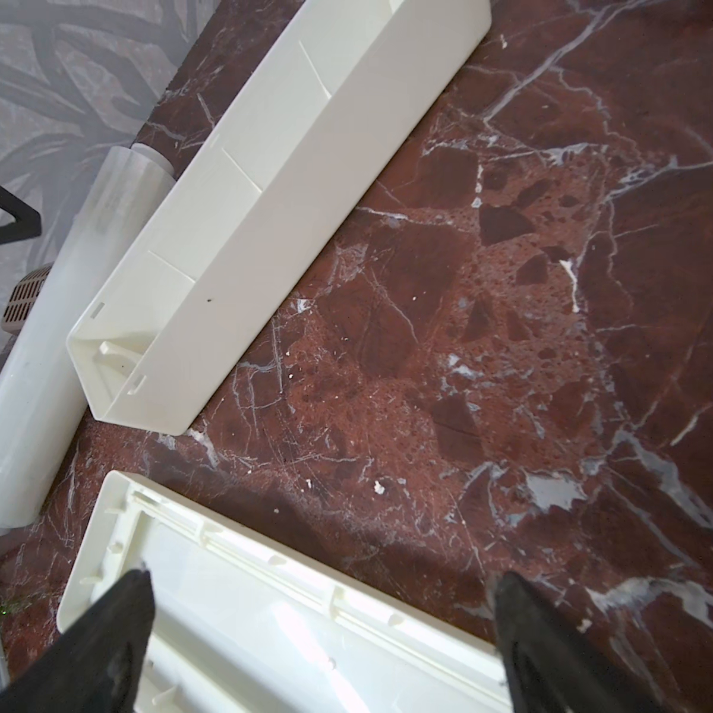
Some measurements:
The translucent plastic wrap roll at (19, 439): nearer than 670 millimeters to the end effector's fingertips? Return JSON.
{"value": true}
